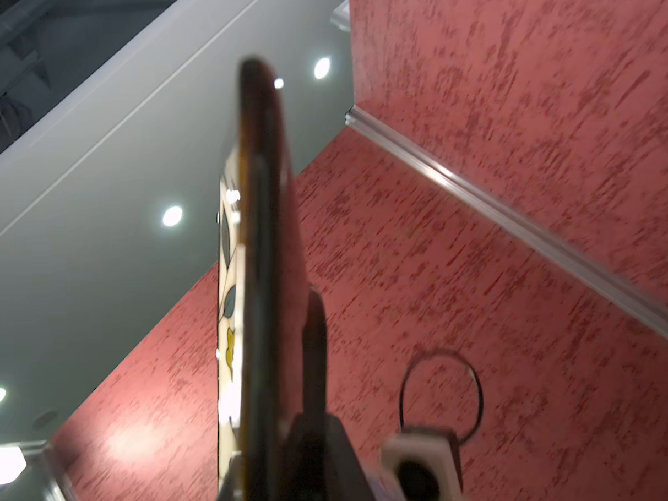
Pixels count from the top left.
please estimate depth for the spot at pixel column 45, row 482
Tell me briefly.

715 mm from the camera.

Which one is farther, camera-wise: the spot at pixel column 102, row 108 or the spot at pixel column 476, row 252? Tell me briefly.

The more distant is the spot at pixel column 102, row 108.

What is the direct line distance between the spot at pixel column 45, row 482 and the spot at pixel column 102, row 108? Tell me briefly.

It comes to 1370 mm.

